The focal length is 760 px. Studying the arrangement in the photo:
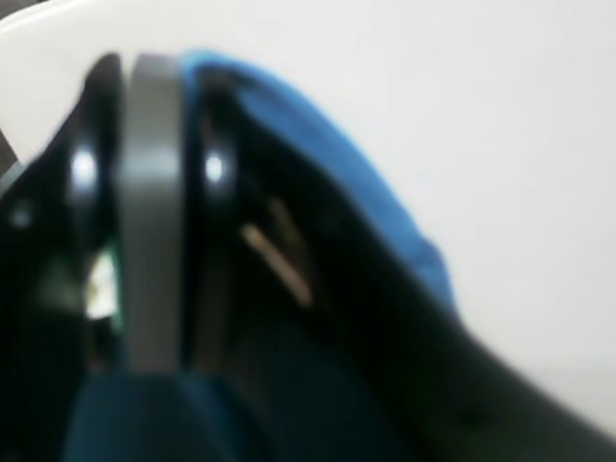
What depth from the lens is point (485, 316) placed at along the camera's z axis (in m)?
0.60

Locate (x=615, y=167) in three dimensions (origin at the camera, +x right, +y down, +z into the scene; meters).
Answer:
(0.187, -0.042, 0.513)

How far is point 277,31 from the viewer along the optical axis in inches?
19.82

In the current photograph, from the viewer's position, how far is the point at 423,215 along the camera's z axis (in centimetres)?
56.3

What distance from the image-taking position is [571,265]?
56.3cm

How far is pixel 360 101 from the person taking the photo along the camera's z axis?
52.2 cm

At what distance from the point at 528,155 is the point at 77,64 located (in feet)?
1.07

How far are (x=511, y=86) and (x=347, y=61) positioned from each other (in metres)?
0.10

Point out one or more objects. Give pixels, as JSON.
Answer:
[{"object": "t-shirt", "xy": [371, 192]}]

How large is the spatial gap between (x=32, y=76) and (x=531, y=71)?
0.36 m

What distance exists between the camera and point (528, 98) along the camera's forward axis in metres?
0.50

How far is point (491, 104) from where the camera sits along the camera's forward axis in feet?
1.66

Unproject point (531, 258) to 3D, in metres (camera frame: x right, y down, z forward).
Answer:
(0.150, 0.016, 0.566)

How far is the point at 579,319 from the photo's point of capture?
588 millimetres
